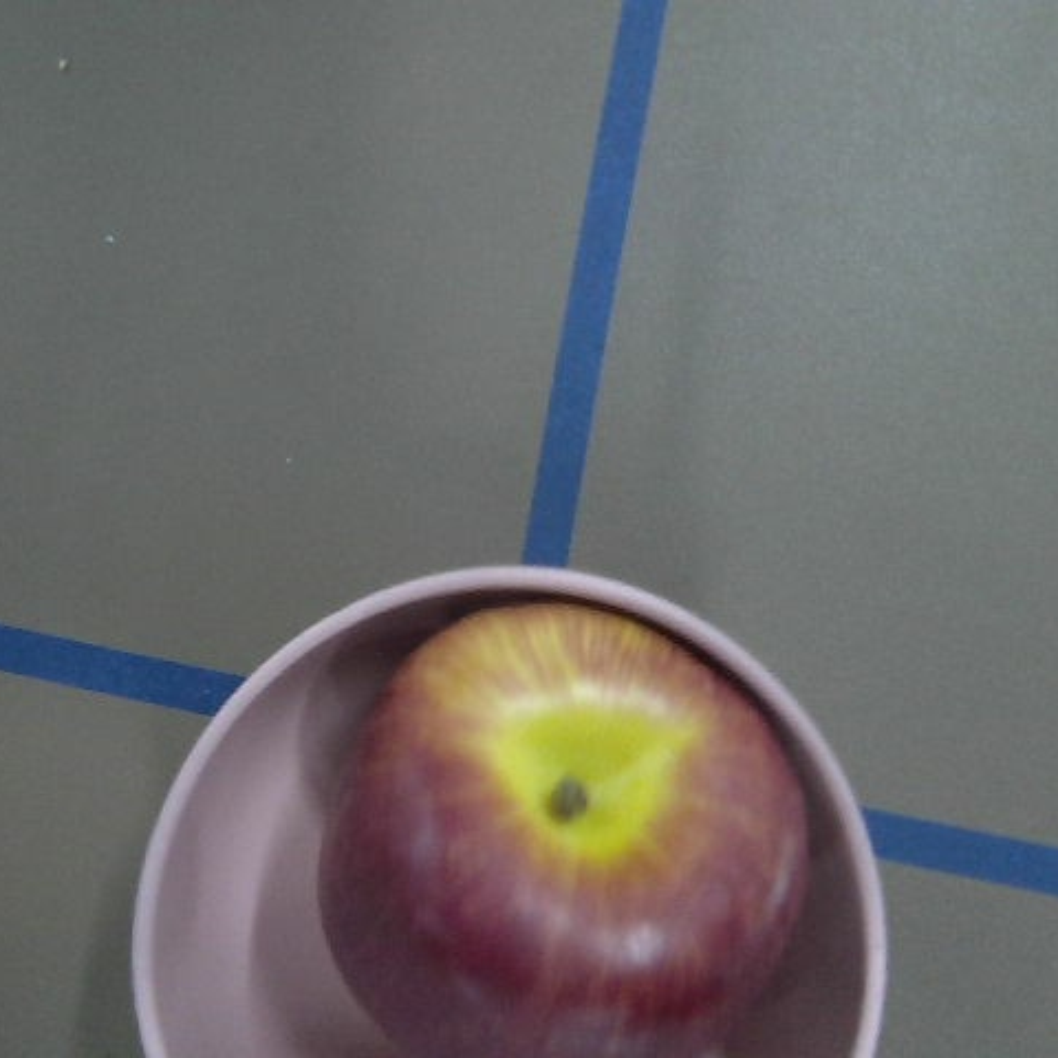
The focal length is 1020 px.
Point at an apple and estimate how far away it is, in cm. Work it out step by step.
Location: (565, 854)
Edges: (327, 829), (805, 829)
Span in the image = 805 − 327 = 478 px
Real span ≈ 8.1 cm
Distance from the camera = focal length × real span / span in the image = 1020 × 8.1 / 478 = 17.3 cm
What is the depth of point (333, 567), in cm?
22.6
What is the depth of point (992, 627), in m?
0.22
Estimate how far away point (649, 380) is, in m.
0.23
